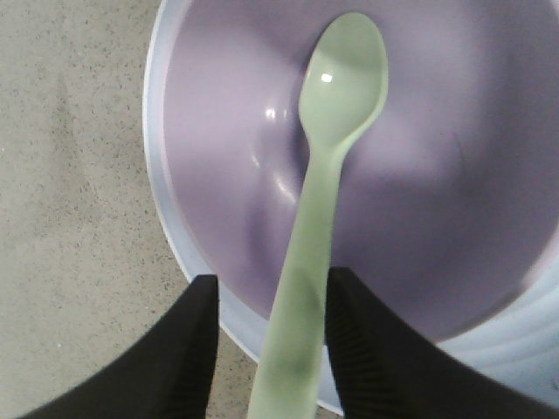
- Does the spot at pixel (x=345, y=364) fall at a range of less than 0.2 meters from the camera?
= yes
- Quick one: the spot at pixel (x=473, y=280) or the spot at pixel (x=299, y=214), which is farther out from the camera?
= spot at pixel (x=299, y=214)
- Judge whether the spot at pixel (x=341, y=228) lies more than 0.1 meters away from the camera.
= yes
